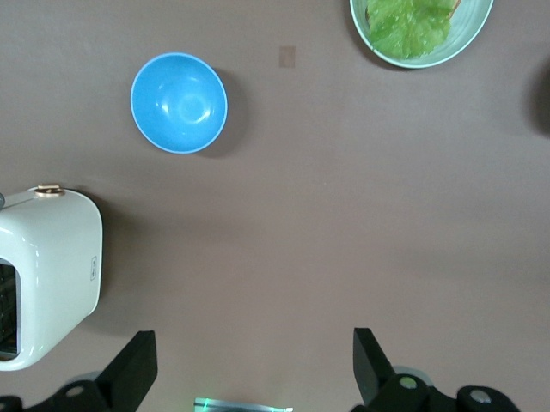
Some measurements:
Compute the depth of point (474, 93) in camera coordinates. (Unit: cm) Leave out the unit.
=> 50.2
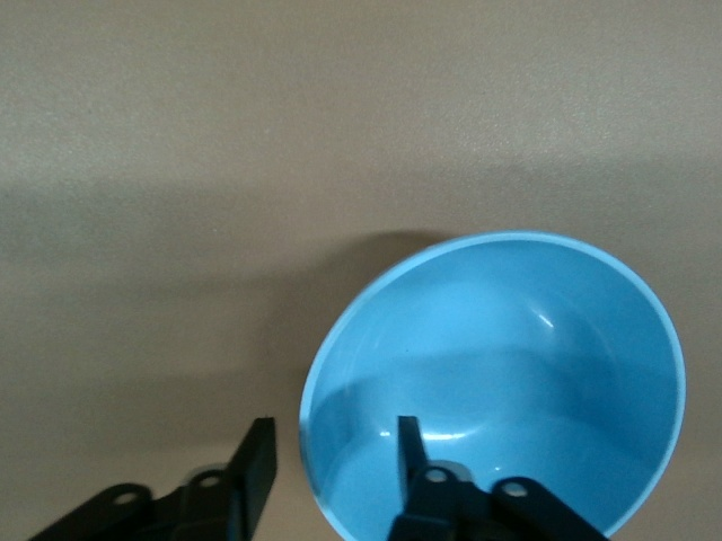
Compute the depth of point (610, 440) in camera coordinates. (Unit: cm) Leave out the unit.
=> 17.3
